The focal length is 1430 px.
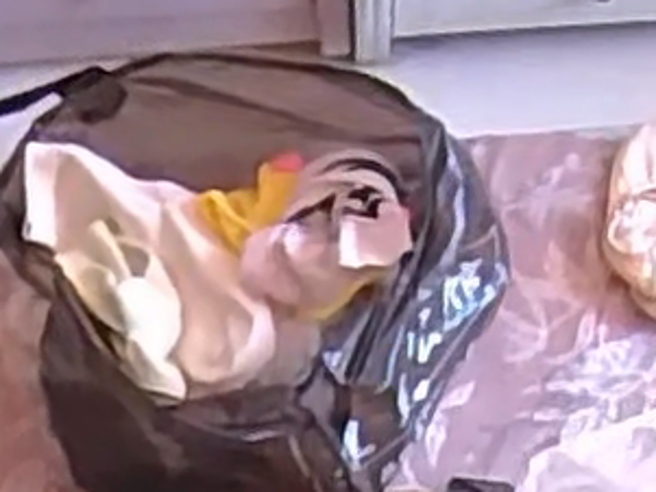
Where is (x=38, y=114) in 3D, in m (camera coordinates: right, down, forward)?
(-0.175, -0.079, 0.911)

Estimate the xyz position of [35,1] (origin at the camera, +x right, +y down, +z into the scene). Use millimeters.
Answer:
(-287, -242, 1490)

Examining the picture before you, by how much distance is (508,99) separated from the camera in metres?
1.680

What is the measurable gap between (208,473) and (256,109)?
0.725ft

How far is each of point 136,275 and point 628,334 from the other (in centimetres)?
33.0

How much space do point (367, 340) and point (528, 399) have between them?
20.4cm

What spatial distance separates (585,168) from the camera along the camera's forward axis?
1027 mm

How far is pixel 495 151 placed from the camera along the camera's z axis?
106.0 centimetres

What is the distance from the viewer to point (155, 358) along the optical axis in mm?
782

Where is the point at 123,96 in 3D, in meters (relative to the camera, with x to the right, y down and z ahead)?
(-0.121, -0.088, 0.886)

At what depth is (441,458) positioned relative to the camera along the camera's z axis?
0.894 metres

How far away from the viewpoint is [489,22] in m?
1.512

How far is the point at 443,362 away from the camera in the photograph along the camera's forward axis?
2.751 feet

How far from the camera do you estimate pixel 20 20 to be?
4.985 feet

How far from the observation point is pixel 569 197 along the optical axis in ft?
3.353

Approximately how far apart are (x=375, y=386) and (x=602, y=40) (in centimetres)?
96.2
